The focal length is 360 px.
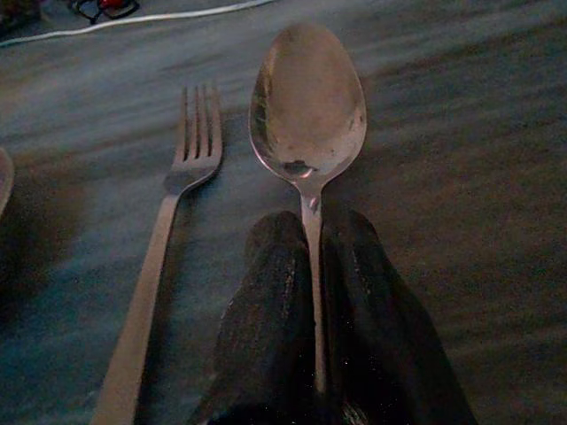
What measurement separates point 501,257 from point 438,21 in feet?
0.47

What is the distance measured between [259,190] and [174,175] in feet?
0.13

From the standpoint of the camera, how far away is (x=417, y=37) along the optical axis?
183mm

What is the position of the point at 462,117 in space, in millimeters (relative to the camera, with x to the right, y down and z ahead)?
(71, -34, 138)

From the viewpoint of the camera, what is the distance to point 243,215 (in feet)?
0.42

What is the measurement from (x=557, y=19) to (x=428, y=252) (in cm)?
14.4

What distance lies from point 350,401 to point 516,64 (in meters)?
0.16

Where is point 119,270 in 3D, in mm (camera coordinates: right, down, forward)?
(-56, 23, 124)

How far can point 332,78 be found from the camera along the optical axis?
0.13 metres

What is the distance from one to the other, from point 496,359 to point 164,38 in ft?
0.92

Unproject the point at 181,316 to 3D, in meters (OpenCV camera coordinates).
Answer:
(-0.030, 0.033, 0.106)

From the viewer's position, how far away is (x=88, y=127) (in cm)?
20.0

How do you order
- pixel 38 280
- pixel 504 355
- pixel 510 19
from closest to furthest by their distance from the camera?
pixel 504 355 < pixel 38 280 < pixel 510 19

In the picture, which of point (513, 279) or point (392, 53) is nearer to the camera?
point (513, 279)

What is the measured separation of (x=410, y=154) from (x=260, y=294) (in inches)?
3.53

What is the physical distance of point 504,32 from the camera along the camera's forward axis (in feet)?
0.55

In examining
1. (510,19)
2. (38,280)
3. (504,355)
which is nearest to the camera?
(504,355)

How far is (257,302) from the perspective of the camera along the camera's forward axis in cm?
6.4

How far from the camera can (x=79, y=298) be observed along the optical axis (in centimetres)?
12.0

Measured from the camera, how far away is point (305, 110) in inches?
5.07

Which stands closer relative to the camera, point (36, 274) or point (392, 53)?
point (36, 274)

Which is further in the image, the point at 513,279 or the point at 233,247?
the point at 233,247

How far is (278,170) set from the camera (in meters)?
0.12
